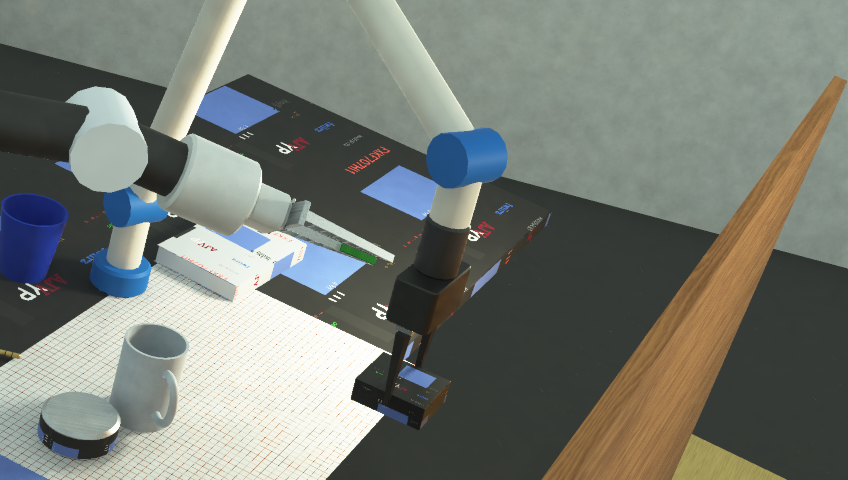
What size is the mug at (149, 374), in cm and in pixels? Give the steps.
Physical size ≈ 12.2 cm
Edges: (136, 431), (161, 325)
Size in pixels = √((161 - 136)² + (431 - 325)²) = 109 px
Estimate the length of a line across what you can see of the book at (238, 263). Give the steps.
Physical size ≈ 17.4 cm
Edges: (158, 249), (282, 271)
Size in pixels = √((282 - 158)² + (271 - 249)²) = 126 px
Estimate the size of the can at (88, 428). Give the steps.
Physical size ≈ 8.3 cm
Edges: (40, 417), (117, 435)
Size in pixels = √((117 - 40)² + (435 - 417)²) = 79 px
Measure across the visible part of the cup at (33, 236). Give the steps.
Physical size ≈ 11.3 cm
Edges: (31, 283), (35, 194)
Size in pixels = √((35 - 31)² + (283 - 194)²) = 89 px
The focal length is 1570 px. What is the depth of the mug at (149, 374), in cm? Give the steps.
Distance = focal length · physical size / size in pixels = 1570 · 12.2 / 109 = 175.7 cm
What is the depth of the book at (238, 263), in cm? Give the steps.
Distance = focal length · physical size / size in pixels = 1570 · 17.4 / 126 = 216.8 cm
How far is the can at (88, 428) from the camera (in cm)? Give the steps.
Distance = focal length · physical size / size in pixels = 1570 · 8.3 / 79 = 164.9 cm
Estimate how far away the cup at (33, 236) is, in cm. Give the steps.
Distance = focal length · physical size / size in pixels = 1570 · 11.3 / 89 = 199.3 cm
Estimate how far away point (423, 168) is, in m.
2.624
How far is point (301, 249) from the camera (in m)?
2.200
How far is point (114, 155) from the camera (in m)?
1.342
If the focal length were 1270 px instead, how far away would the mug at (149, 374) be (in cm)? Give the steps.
Distance = focal length · physical size / size in pixels = 1270 · 12.2 / 109 = 142.1 cm
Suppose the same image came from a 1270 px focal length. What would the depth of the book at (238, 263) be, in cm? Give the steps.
Distance = focal length · physical size / size in pixels = 1270 · 17.4 / 126 = 175.4 cm
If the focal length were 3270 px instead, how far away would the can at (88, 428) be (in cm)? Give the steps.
Distance = focal length · physical size / size in pixels = 3270 · 8.3 / 79 = 343.6 cm
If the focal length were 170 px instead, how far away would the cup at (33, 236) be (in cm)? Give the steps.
Distance = focal length · physical size / size in pixels = 170 · 11.3 / 89 = 21.6 cm
